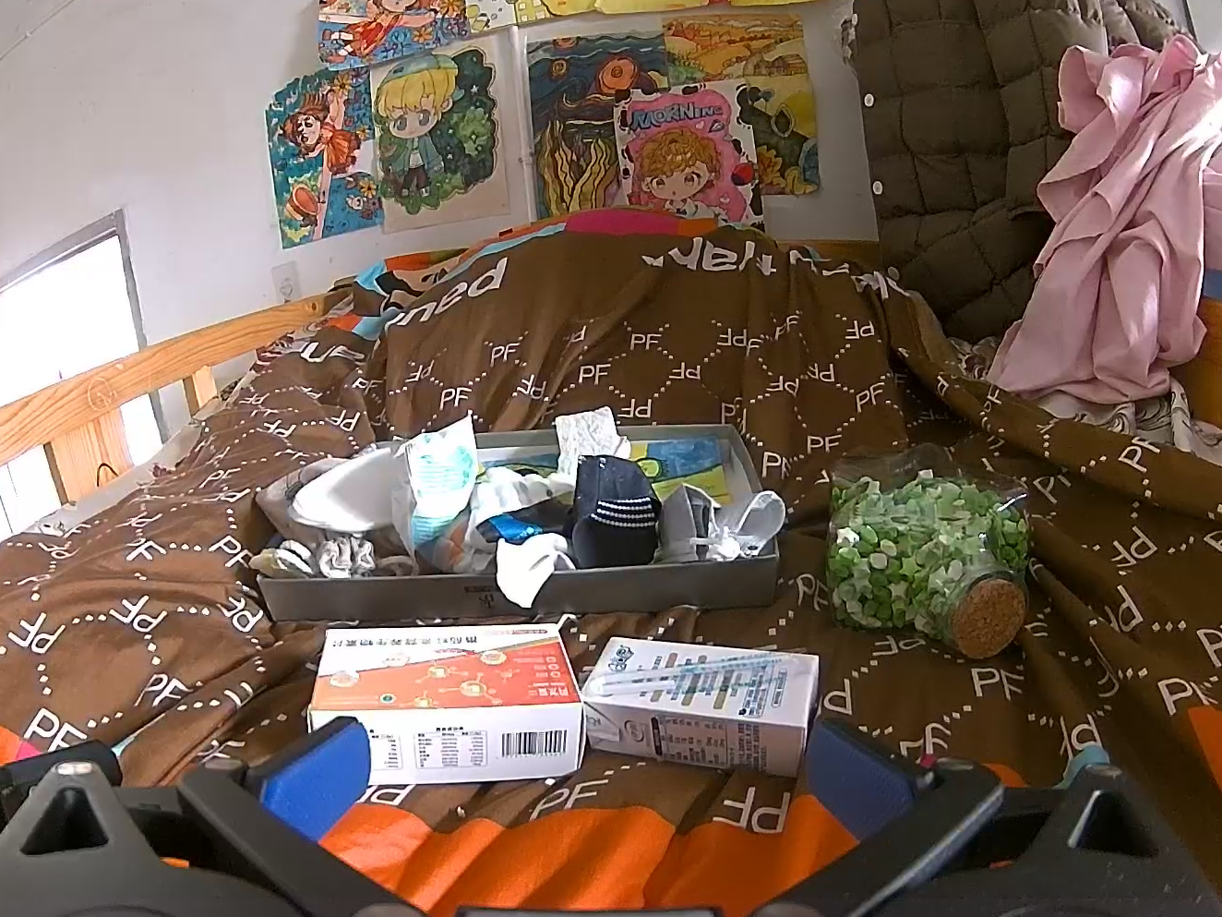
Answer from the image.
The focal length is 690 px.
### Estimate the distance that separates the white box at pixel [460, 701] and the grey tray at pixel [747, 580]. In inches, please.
7.6 in

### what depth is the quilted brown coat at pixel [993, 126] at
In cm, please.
61.0 cm

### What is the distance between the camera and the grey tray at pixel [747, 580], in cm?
40.9 cm

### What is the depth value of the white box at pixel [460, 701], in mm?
305 mm

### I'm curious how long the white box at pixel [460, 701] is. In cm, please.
12.5 cm

